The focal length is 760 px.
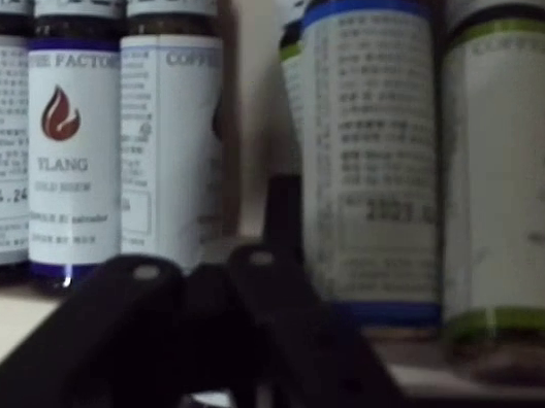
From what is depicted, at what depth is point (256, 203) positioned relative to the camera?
0.557 ft

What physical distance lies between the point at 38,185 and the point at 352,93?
0.257ft

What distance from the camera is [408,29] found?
0.441 ft

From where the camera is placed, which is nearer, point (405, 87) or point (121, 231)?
point (405, 87)

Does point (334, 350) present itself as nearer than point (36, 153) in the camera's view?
Yes

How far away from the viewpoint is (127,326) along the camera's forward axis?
10.8cm

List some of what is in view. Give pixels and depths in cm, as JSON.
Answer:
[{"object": "blue-banded bottle", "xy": [370, 160], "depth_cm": 13.4}, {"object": "green-banded bottle", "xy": [521, 180], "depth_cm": 12.9}]

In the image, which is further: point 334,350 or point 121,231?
point 121,231

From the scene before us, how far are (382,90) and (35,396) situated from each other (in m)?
0.08

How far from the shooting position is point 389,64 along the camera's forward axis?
0.436 ft

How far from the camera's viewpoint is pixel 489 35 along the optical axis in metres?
0.13

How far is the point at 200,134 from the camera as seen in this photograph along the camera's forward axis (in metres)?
0.16

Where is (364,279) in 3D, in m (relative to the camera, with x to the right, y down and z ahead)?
(0.015, 0.013, 0.130)

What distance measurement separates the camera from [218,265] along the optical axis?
136 mm

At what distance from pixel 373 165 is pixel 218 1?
5.5 centimetres

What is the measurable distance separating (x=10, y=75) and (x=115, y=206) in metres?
0.04

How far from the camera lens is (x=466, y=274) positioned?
0.13m

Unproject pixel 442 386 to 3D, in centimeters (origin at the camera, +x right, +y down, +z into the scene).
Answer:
(2.6, 2.8, 12.0)
